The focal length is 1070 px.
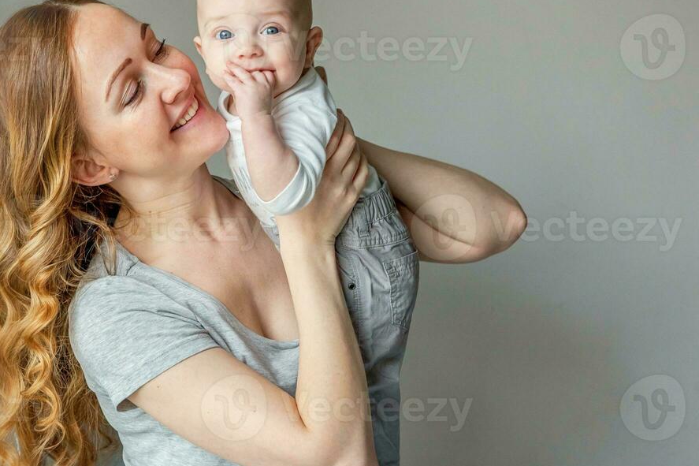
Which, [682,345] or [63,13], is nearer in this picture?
[63,13]

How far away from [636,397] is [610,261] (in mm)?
348

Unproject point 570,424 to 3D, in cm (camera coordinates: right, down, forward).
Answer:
(56, 48, 272)

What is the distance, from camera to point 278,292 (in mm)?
1613

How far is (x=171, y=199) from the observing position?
1.58 m

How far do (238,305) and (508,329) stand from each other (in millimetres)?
1284

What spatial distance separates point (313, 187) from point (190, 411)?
34 cm

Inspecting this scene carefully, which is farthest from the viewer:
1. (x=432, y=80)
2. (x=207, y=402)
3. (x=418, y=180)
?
(x=432, y=80)

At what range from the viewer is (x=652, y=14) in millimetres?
2634

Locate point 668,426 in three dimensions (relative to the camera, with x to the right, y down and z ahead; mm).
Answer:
(802, 487, 2730)

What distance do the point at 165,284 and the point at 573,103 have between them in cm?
145

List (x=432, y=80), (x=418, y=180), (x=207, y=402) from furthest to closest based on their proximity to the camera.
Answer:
(x=432, y=80) → (x=418, y=180) → (x=207, y=402)

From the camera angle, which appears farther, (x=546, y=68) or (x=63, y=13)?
(x=546, y=68)

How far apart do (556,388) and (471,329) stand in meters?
0.27

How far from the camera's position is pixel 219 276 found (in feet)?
5.06

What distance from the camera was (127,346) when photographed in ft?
4.60

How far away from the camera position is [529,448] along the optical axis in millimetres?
2722

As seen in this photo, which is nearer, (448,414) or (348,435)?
(348,435)

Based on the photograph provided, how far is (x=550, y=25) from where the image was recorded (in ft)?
8.56

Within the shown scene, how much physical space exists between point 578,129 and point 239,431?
1.54 meters

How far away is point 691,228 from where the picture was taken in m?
2.69

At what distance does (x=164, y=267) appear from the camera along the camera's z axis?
1.52m

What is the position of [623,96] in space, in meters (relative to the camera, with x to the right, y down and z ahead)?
(0.66, -0.33, 2.64)
